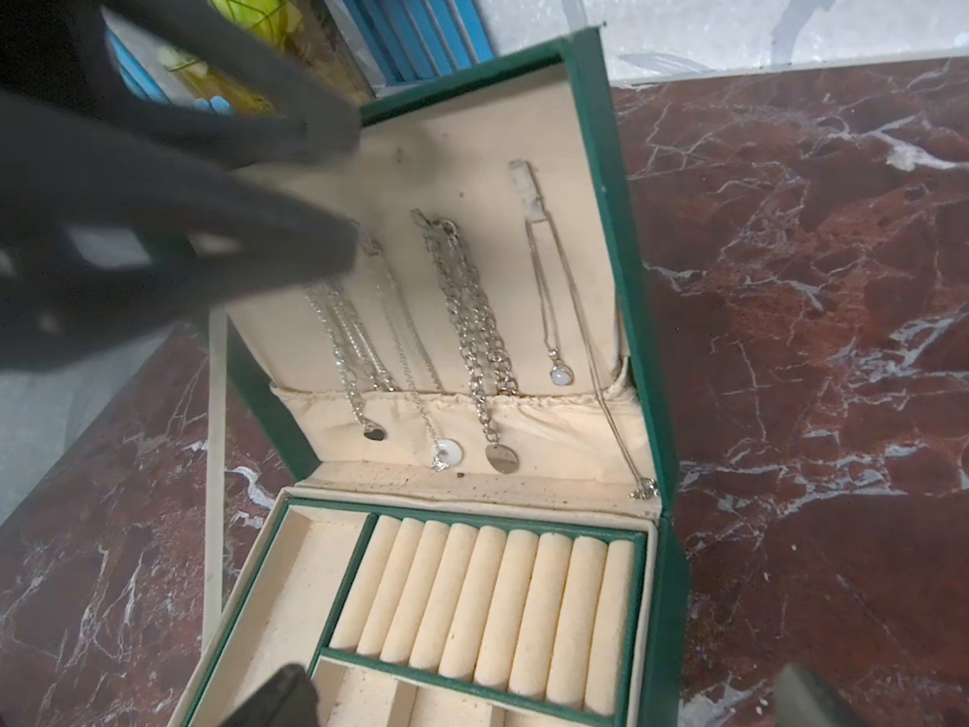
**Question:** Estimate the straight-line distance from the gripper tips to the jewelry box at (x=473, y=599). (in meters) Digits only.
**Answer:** 0.15

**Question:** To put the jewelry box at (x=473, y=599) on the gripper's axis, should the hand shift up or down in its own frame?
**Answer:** down

